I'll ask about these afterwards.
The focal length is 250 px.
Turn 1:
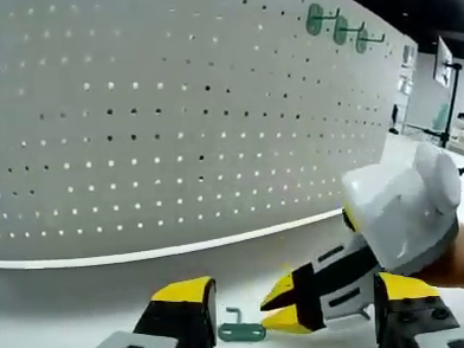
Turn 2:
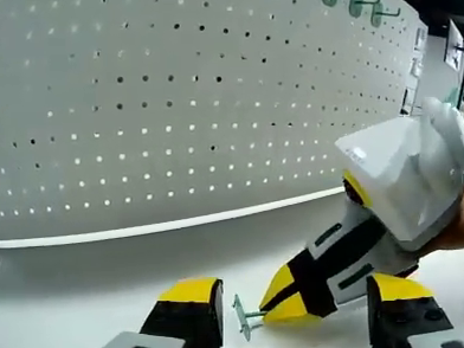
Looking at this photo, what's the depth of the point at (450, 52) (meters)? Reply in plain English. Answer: About 1.200 m from the camera.
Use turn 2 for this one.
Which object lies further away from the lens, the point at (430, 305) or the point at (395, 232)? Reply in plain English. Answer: It's the point at (395, 232).
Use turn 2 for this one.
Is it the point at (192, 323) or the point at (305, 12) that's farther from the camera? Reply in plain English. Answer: That's the point at (305, 12).
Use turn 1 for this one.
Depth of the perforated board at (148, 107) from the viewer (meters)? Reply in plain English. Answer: About 0.238 m.
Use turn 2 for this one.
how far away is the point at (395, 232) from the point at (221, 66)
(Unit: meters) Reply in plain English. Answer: Around 0.219 m, point to point.
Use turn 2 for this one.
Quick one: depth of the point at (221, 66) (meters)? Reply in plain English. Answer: It's roughly 0.244 m from the lens.
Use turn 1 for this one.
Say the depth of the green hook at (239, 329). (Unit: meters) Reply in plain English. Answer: Depth: 0.201 m.
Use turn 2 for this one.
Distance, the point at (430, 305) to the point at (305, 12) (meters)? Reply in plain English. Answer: 0.304 m or so.
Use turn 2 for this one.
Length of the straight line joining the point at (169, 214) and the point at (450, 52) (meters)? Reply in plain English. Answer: approx 2.153 m
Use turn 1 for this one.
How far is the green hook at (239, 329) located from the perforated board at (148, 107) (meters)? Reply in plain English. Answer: My estimate is 0.227 m.
